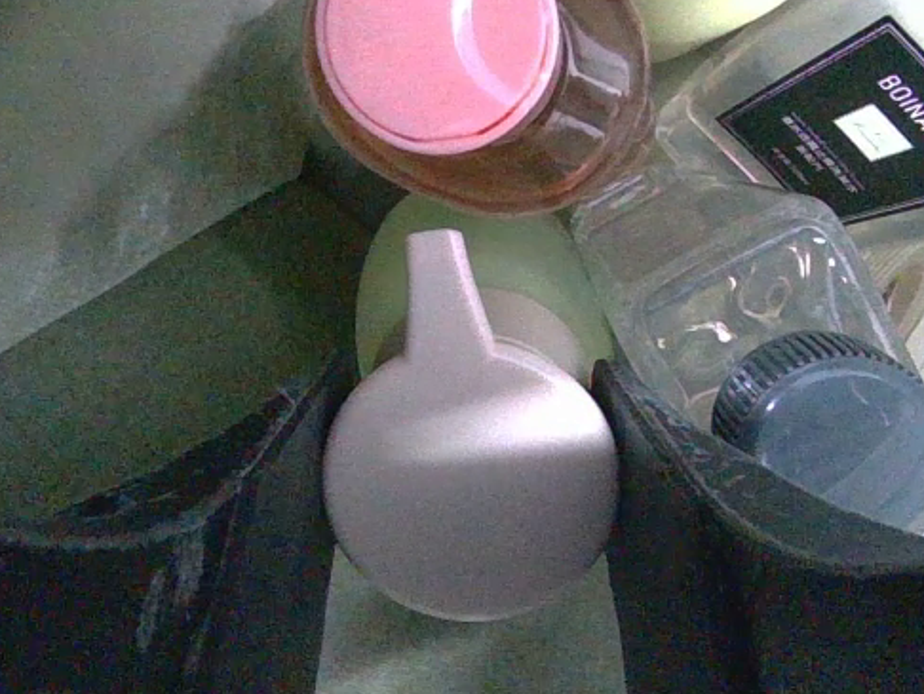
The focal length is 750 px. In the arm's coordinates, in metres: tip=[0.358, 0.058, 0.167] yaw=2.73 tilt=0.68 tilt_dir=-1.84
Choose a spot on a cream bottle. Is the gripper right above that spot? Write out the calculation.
Cream bottle: at (470, 510)
Where the gripper would land: (489, 370)
Error right in the image ~ 0.001 m
Error up in the image ~ -0.008 m
Image right, in the arm's axes = (cos(yaw), sin(yaw)) = (cos(2.73), sin(2.73)) = (-0.916, 0.400)
Image up, in the arm's axes = (-sin(yaw), cos(yaw)) = (-0.400, -0.916)
Move = error right * image right + error up * image up = 0.001 * (-0.916, 0.400) + (-0.008) * (-0.400, -0.916) = (0.002, 0.008) m
New position = tip + move = (0.358, 0.058) + (0.002, 0.008) = (0.360, 0.066) m
Distance to move = sqrt(0.002**2 + 0.008**2) = 0.008 m
Lined up (within 0.02 m)? 0.008 < 0.02, so yes
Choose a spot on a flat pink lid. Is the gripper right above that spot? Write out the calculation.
Flat pink lid: at (438, 35)
Where the gripper would land: (489, 370)
Error right in the image ~ -0.001 m
Error up in the image ~ 0.060 m
Image right, in the arm's axes = (cos(yaw), sin(yaw)) = (cos(2.73), sin(2.73)) = (-0.916, 0.400)
Image up, in the arm's axes = (-sin(yaw), cos(yaw)) = (-0.400, -0.916)
Move = error right * image right + error up * image up = -0.001 * (-0.916, 0.400) + 0.060 * (-0.400, -0.916) = (-0.023, -0.055) m
New position = tip + move = (0.358, 0.058) + (-0.023, -0.055) = (0.335, 0.003) m
Distance to move = sqrt((-0.023)**2 + (-0.055)**2) = 0.060 m
Lined up (within 0.02 m)? 0.060 >= 0.02, so no
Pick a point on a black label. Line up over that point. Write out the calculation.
Black label: at (875, 120)
Where the gripper would land: (489, 370)
Error right in the image ~ 0.089 m
Error up in the image ~ 0.050 m
Image right, in the arm's axes = (cos(yaw), sin(yaw)) = (cos(2.73), sin(2.73)) = (-0.916, 0.400)
Image up, in the arm's axes = (-sin(yaw), cos(yaw)) = (-0.400, -0.916)
Move = error right * image right + error up * image up = 0.089 * (-0.916, 0.400) + 0.050 * (-0.400, -0.916) = (-0.102, -0.010) m
New position = tip + move = (0.358, 0.058) + (-0.102, -0.010) = (0.256, 0.048) m
Distance to move = sqrt((-0.102)**2 + (-0.010)**2) = 0.102 m
Lined up before moving (within 0.02 m)? 0.102 >= 0.02, so no
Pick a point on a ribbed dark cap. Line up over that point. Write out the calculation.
Ribbed dark cap: at (837, 424)
Where the gripper would land: (489, 370)
Error right in the image ~ 0.058 m
Error up in the image ~ 0.002 m
Image right, in the arm's axes = (cos(yaw), sin(yaw)) = (cos(2.73), sin(2.73)) = (-0.916, 0.400)
Image up, in the arm's axes = (-sin(yaw), cos(yaw)) = (-0.400, -0.916)
Move = error right * image right + error up * image up = 0.058 * (-0.916, 0.400) + 0.002 * (-0.400, -0.916) = (-0.054, 0.021) m
New position = tip + move = (0.358, 0.058) + (-0.054, 0.021) = (0.304, 0.079) m
Distance to move = sqrt((-0.054)**2 + 0.021**2) = 0.058 m
Lined up before moving (within 0.02 m)? 0.058 >= 0.02, so no
